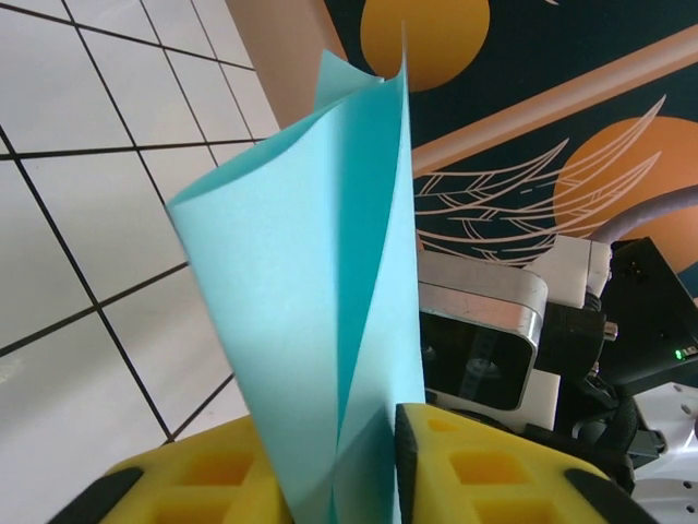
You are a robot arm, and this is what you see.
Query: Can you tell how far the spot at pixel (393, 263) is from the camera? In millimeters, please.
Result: ~81 mm.
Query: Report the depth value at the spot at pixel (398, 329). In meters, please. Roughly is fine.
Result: ~0.09 m.
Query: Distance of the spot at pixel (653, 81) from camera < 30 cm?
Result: No.
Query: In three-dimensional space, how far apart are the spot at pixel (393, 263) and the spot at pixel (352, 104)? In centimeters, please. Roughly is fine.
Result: ~3 cm.
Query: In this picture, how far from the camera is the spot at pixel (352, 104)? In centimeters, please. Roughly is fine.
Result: ~7 cm.
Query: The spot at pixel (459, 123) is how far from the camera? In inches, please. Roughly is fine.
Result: ~25 in.
